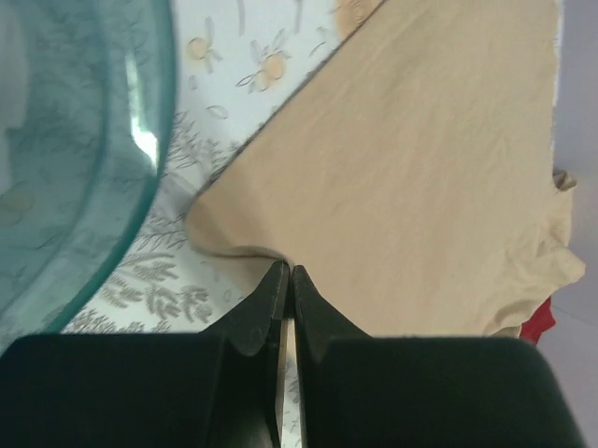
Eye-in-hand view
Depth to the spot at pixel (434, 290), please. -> 0.397 meters
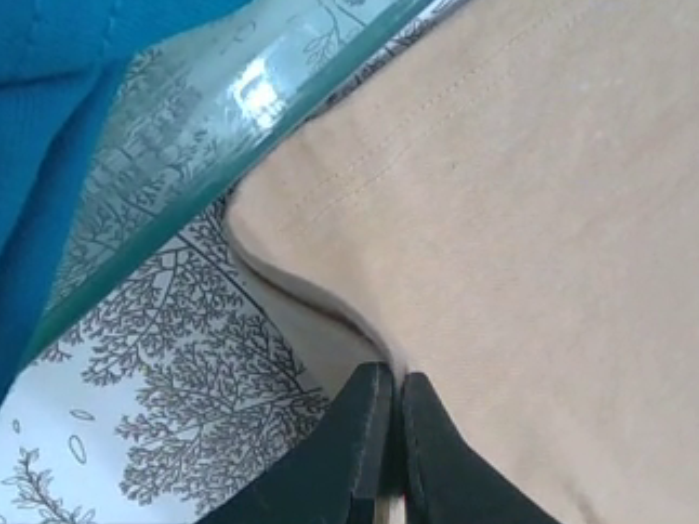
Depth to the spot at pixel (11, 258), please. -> 0.082 meters
